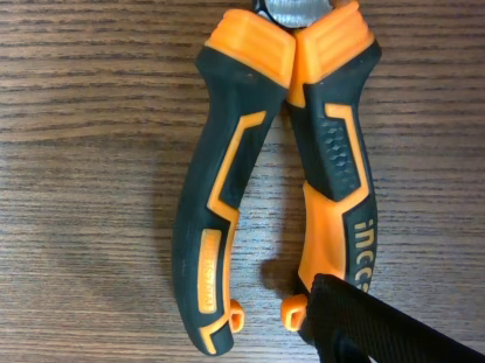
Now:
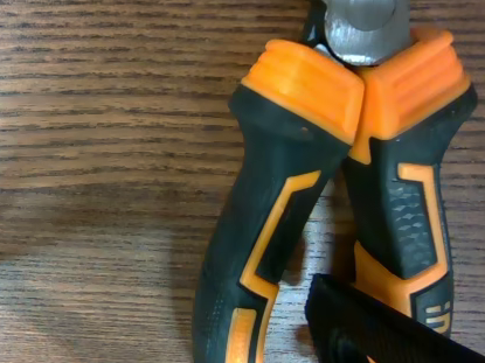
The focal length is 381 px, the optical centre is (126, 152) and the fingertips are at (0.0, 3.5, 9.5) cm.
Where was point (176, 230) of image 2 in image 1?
[157, 176]
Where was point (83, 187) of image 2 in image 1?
[78, 139]
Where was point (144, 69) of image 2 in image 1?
[127, 37]
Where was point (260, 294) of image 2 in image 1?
[223, 217]
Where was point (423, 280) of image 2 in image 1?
[351, 201]
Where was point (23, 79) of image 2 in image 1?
[29, 47]
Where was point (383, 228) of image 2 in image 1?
[319, 160]
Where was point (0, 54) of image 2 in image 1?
[10, 25]
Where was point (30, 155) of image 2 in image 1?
[34, 112]
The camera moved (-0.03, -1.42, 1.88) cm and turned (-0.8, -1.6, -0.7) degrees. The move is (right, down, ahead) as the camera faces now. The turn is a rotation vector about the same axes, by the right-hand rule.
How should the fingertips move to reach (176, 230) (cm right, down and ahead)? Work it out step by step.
Match in image 1: (157, 176)
Lens distortion: small
With the camera's turn undone = (157, 176) rotated by (0.8, 1.6, 0.7) degrees = (167, 171)
Disparity in y = 171 - 230 = -59 px
Pixels from centre = 171 - 152 = 19 px
Depth = (focal length * move down - pixels from centre * move ahead) / disparity = (381 * (-1.42) - 19 * 1.88) / (-59) = (-541.02 - 35.72) / (-59) = -576.74 / (-59) = 9.8 cm
Right of the camera = (x - centre x) * depth / focal length = (176 - 126) * 9.8 / 381 = 1.3 cm
Down from the camera = (y - centre y) * depth / focal length = (230 - 152) * 9.8 / 381 = 2.0 cm
Offset = (right, down, depth) - fingertips = (1.3, 2.0, 9.8) - (0.0, 3.5, 9.5) = (1.3, -1.5, 0.3) cm
Would the fingertips close on that exact spot? maybe
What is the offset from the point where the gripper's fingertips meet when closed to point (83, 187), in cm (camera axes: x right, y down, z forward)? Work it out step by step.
Match in image 1: (78, 139)
Lens distortion: small
With the camera's turn undone = (78, 139) rotated by (0.8, 1.6, 0.7) degrees = (89, 133)
Disparity in y = 133 - 187 = -54 px
Pixels from centre = 133 - 152 = -19 px
Depth = (focal length * move down - pixels from centre * move ahead) / disparity = (381 * (-1.42) - (-19) * 1.88) / (-54) = (-541.02 - (-35.72)) / (-54) = -505.3 / (-54) = 9.4 cm
Right of the camera = (x - centre x) * depth / focal length = (83 - 126) * 9.4 / 381 = -1.1 cm
Down from the camera = (y - centre y) * depth / focal length = (187 - 152) * 9.4 / 381 = 0.9 cm
Offset = (right, down, depth) - fingertips = (-1.1, 0.9, 9.4) - (0.0, 3.5, 9.5) = (-1.1, -2.6, -0.1) cm
Would the fingertips close on that exact spot? no
